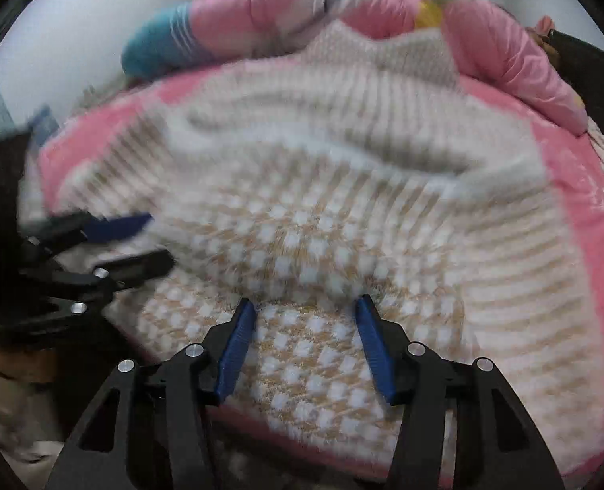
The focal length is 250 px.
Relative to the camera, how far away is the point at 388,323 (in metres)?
0.10

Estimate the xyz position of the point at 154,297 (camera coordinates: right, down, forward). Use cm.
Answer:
(-9.1, 3.2, 13.0)

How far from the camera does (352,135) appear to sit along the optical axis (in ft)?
0.54

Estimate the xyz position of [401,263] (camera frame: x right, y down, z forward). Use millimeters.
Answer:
(54, 10, 126)

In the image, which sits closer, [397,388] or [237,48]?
[397,388]

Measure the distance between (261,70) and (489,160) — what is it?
0.985 ft

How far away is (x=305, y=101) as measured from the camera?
0.641 ft

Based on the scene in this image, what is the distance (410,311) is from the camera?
112 mm

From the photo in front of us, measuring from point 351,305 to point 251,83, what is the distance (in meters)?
0.27

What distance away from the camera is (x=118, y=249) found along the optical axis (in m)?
0.15

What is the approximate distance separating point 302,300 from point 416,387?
0.248 ft

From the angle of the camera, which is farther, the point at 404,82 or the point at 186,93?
the point at 186,93

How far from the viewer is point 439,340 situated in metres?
0.10

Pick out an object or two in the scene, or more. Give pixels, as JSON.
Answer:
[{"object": "rolled pink quilt", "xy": [505, 41]}, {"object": "beige-and-white checked knit sweater", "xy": [307, 236]}, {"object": "pink bed sheet", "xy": [585, 204]}]

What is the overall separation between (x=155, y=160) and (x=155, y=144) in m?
0.02

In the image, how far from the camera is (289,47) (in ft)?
1.61

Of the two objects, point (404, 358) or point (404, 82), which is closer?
point (404, 358)

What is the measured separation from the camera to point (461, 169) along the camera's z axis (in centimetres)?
14.1
